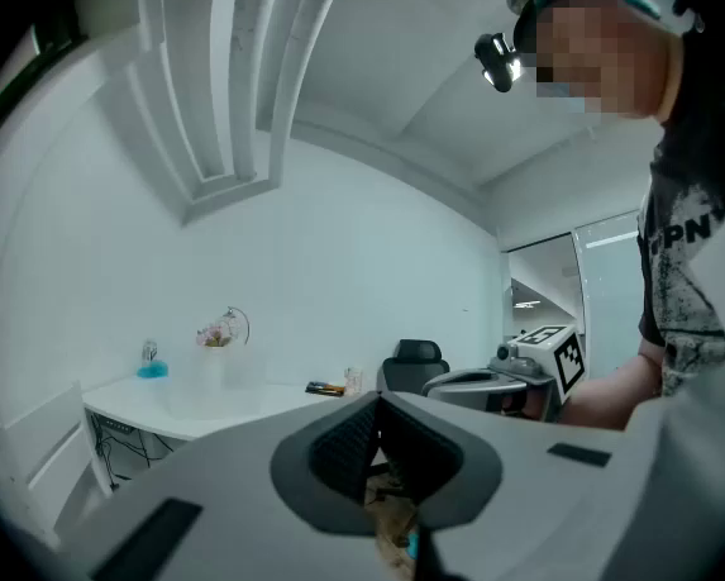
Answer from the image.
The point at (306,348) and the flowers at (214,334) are 59.0 cm apart.
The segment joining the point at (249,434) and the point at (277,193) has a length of 143.4 cm.
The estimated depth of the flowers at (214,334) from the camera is 58.0 cm.
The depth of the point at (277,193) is 117.8 cm.
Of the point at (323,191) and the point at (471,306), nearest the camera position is the point at (323,191).
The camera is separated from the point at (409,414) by 7.6 cm.
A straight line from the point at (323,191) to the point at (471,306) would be 173.5 cm long.
